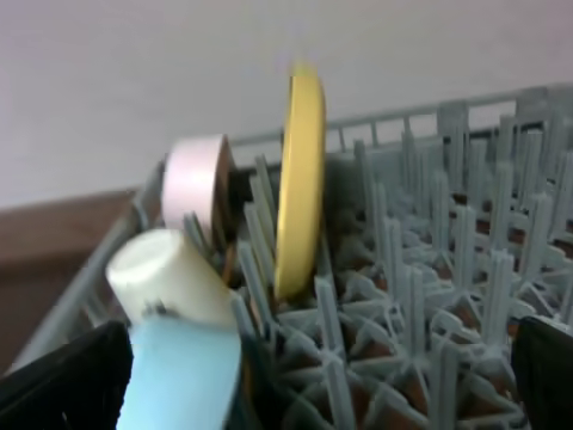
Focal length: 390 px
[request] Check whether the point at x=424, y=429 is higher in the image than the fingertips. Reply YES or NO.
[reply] NO
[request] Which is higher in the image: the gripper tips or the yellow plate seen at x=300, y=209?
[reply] the yellow plate seen at x=300, y=209
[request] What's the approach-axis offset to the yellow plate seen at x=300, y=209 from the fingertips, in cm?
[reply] 13.7 cm
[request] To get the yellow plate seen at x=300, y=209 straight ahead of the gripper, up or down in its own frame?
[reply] down
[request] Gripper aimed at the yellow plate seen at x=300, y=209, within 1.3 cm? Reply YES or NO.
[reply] NO
